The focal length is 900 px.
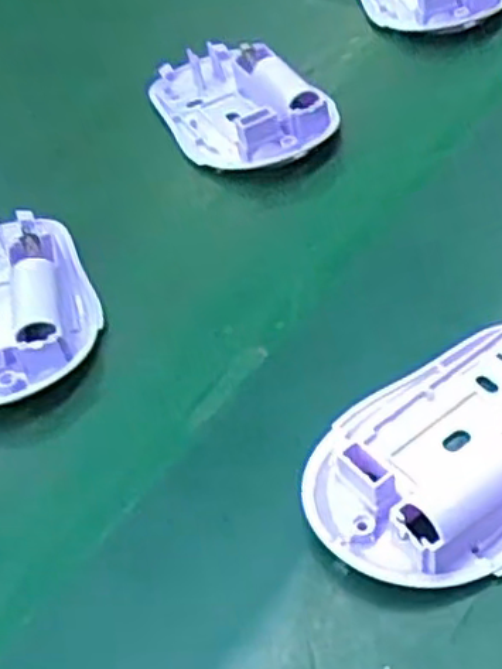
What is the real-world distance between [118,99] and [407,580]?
59.0cm

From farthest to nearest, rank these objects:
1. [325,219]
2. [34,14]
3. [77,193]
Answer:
[77,193] → [34,14] → [325,219]

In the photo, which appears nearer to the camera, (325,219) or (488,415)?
(488,415)

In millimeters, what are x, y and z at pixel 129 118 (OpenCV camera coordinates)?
(-95, -171, 755)

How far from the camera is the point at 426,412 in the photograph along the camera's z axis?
0.249 metres

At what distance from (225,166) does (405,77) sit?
87mm

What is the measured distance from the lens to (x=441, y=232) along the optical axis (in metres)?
0.326

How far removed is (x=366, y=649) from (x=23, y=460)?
0.407ft

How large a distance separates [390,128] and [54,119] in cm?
46.1

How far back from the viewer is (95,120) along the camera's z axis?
2.499 ft

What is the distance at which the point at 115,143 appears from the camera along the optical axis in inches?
31.00

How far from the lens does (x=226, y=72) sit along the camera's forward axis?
0.401 m

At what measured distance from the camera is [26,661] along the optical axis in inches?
8.56

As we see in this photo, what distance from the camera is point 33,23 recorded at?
0.644 meters

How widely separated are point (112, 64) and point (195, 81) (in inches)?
12.78

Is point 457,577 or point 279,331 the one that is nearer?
point 457,577

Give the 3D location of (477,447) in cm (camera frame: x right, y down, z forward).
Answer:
(6.2, 3.1, 24.0)

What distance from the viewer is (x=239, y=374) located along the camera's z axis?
28.7cm

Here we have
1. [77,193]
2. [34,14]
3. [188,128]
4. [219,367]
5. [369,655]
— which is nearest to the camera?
[369,655]

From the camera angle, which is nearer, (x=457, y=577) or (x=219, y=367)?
(x=457, y=577)

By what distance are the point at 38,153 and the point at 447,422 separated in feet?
2.063

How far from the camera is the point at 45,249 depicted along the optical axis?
0.325 meters

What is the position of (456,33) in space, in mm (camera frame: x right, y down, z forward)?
(88, -128, 394)
